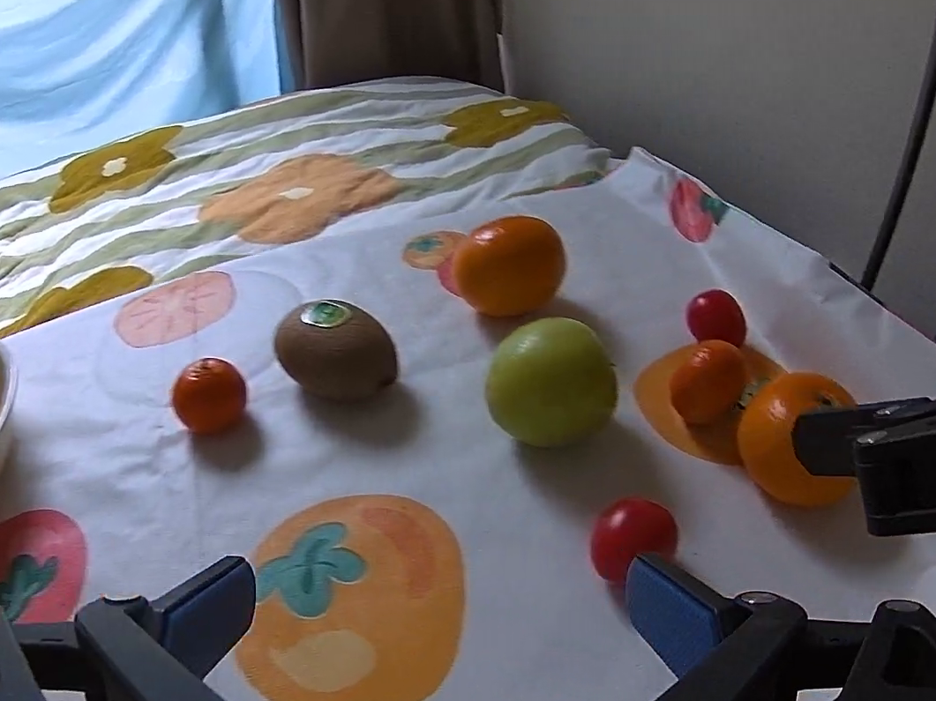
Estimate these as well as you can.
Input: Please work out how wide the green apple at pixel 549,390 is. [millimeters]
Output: 53 millimeters
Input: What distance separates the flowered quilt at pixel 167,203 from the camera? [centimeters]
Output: 93.8 centimeters
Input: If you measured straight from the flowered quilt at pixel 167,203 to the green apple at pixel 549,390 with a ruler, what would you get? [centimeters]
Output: 89.3 centimeters
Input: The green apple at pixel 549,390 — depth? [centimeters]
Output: 25.7 centimeters
